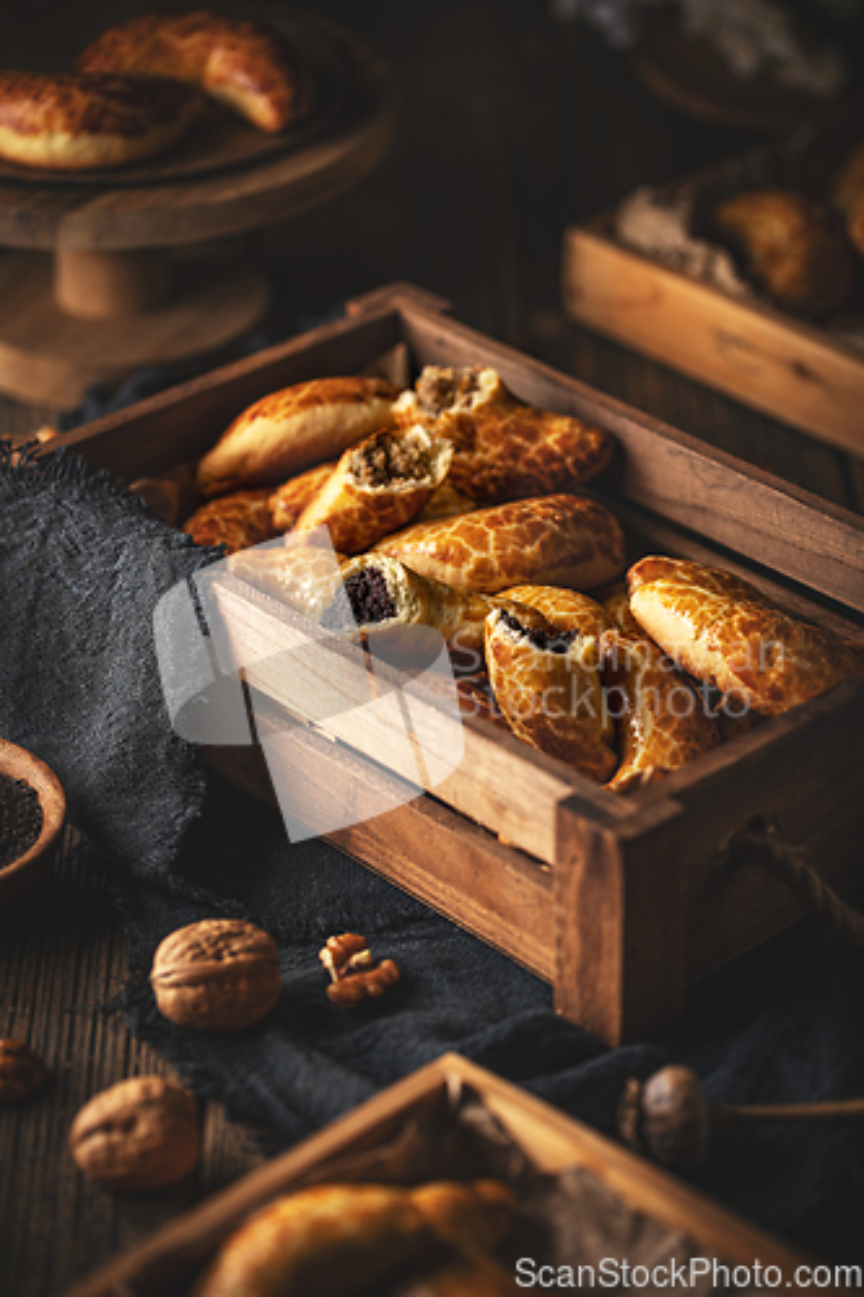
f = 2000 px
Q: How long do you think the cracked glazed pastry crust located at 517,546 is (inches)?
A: about 3.4 in
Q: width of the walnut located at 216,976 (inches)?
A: about 1.4 in
